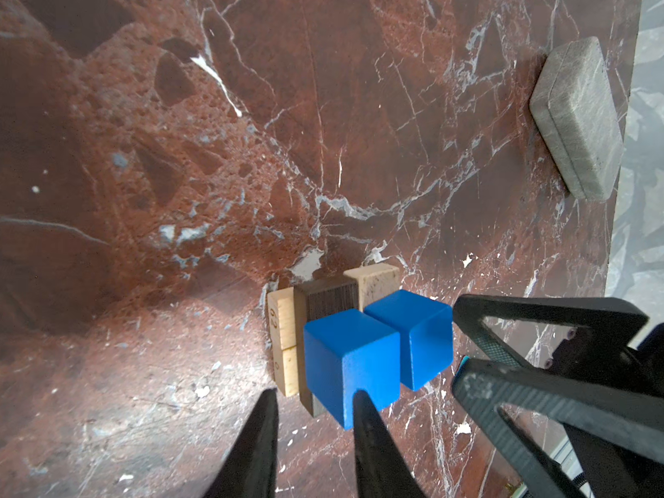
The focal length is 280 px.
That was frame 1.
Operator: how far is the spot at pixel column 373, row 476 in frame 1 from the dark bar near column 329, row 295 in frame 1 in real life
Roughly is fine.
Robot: About 7 cm.
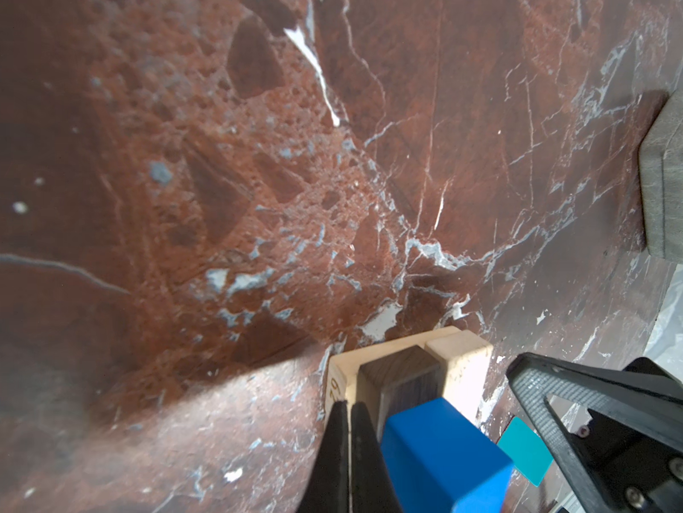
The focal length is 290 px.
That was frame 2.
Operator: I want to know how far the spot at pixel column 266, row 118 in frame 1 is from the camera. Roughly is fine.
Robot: About 13 cm.
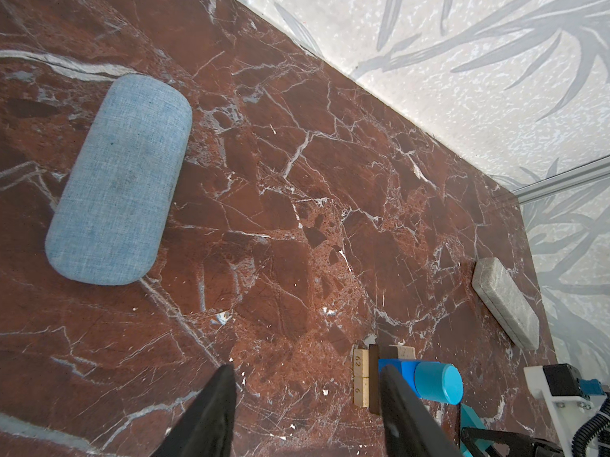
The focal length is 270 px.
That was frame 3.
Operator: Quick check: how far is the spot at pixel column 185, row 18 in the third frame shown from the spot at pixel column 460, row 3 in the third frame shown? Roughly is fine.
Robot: About 36 cm.
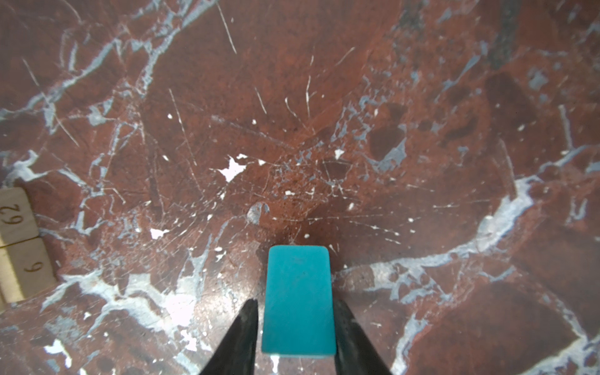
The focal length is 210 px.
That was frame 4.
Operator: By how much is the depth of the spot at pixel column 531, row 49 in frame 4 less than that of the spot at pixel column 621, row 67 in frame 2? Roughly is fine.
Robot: 8 cm.
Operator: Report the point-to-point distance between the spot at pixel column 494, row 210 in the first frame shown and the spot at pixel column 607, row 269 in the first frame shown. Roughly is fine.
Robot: About 38 cm.
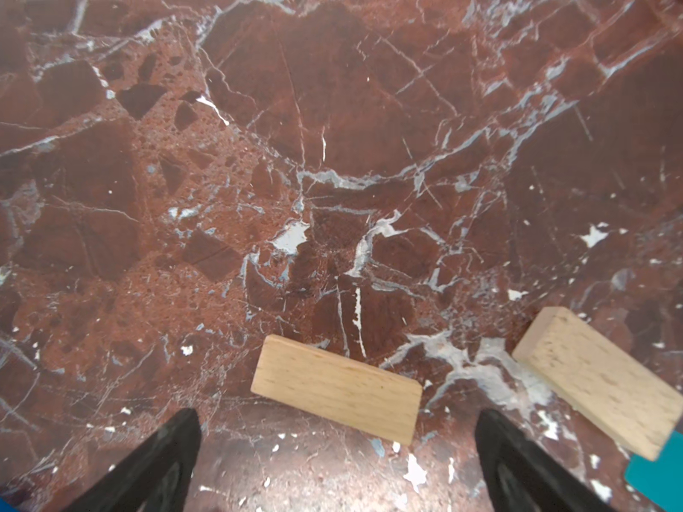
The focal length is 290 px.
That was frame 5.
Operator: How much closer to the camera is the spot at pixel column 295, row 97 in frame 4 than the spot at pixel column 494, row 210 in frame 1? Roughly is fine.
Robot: 16 cm.
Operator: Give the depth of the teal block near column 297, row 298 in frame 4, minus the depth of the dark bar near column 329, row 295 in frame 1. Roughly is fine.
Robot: -4 cm.
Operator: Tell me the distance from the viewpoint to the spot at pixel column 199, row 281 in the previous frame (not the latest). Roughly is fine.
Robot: About 11 cm.
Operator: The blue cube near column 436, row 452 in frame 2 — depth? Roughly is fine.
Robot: About 9 cm.
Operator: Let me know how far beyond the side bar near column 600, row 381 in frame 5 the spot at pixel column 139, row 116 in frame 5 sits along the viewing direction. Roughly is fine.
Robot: About 5 cm.
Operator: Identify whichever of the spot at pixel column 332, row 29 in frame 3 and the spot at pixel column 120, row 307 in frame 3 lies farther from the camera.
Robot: The spot at pixel column 332, row 29 in frame 3.
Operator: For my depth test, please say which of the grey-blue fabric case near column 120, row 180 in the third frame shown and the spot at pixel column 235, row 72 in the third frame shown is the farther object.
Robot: The spot at pixel column 235, row 72 in the third frame shown.
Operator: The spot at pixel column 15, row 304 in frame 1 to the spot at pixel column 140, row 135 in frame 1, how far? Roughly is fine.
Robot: About 7 cm.
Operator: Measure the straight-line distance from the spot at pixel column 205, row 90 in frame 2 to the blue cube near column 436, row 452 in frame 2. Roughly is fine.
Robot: About 12 cm.
